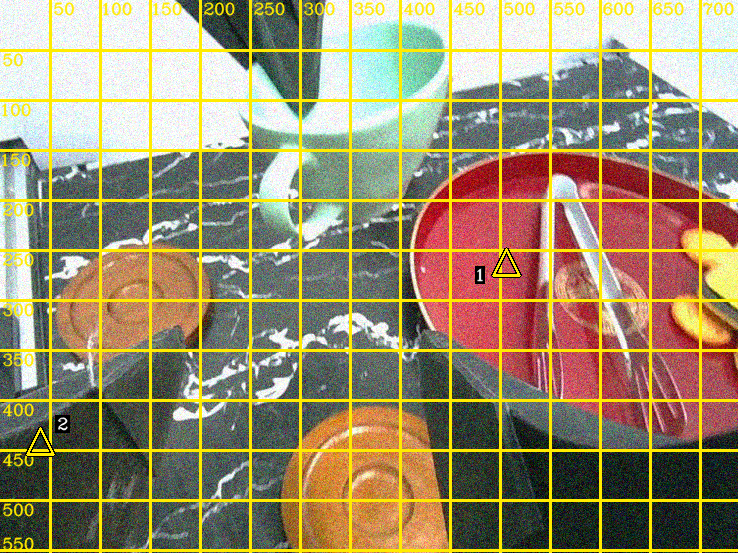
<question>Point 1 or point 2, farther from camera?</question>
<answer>point 1</answer>
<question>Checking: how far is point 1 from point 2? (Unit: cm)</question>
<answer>38.2</answer>
